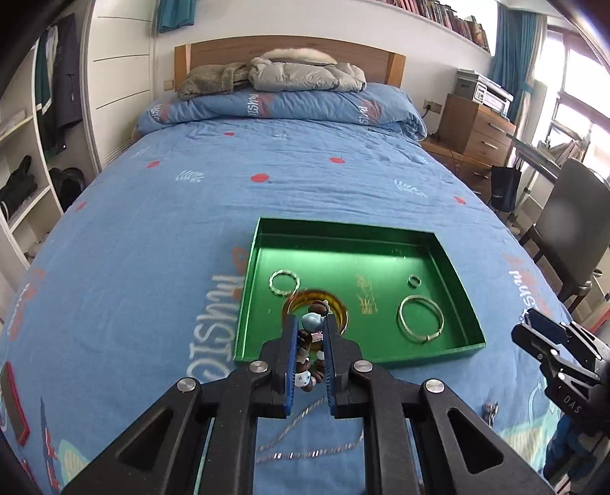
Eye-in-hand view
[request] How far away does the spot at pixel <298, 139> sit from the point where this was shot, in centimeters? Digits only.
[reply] 73.9
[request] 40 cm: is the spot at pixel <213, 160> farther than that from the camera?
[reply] yes
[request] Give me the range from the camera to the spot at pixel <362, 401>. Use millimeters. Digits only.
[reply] 62
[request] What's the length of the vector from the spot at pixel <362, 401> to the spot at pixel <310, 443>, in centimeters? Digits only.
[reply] 17.3
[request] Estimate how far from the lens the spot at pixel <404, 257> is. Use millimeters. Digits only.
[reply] 366
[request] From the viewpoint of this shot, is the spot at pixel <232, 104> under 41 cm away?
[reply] no
